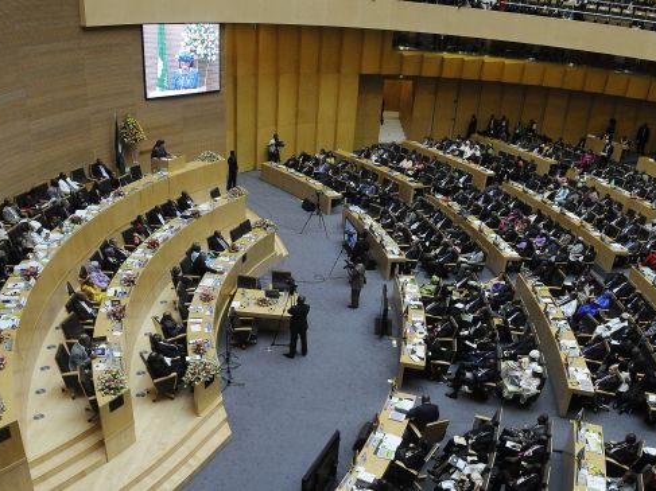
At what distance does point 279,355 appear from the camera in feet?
40.5

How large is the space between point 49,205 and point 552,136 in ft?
77.4

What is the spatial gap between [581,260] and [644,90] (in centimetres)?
1488

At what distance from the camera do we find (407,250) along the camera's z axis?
16.2 metres

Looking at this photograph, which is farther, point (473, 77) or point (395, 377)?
point (473, 77)

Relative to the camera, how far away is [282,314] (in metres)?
12.6

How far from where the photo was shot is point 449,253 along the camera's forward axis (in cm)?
1580

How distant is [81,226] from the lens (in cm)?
1355

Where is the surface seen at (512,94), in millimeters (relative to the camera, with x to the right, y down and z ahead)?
(8637, -7059, 29874)

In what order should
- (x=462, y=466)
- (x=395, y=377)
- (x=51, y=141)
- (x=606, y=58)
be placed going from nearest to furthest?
(x=462, y=466)
(x=395, y=377)
(x=51, y=141)
(x=606, y=58)

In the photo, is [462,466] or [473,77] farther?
[473,77]

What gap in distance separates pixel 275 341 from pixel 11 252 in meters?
5.30

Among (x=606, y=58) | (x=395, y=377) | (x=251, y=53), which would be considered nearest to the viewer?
(x=395, y=377)

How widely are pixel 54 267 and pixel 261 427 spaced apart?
16.7 feet

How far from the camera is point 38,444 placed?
8.84 metres

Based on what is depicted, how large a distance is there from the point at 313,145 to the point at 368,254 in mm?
10765

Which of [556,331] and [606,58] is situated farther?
[606,58]

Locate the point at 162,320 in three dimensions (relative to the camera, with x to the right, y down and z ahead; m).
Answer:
(-2.85, 1.30, 11.21)

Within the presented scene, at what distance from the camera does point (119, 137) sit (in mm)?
17625

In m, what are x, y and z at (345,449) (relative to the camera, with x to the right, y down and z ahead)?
(0.28, 3.21, 10.10)

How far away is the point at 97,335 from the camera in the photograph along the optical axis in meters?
10.4

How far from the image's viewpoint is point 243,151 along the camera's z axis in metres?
24.0

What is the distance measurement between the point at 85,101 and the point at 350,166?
9380mm
